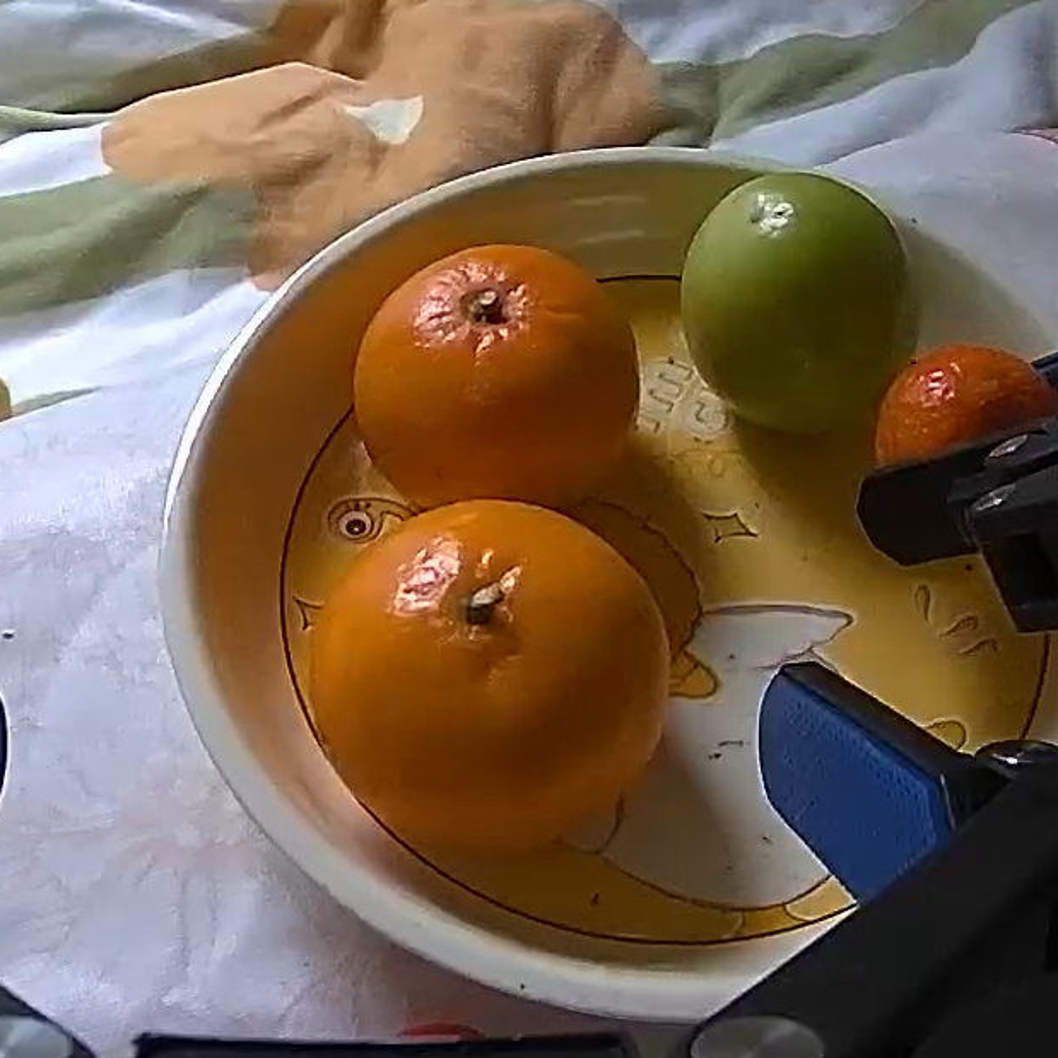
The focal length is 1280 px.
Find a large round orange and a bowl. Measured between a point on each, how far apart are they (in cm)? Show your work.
Large round orange: at (491, 655), depth ≈ 19.7 cm
Bowl: at (672, 901), depth ≈ 21.5 cm
Gap across the image ≈ 6.2 cm
Depth gap = 21.5 - 19.7 = 1.8 cm
Distance = √(gap across the image² + depth gap²) = √(6.2² + 1.8²) = 6.5 cm
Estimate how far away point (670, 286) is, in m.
0.308
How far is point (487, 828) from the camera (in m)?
0.203
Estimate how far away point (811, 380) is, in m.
0.257
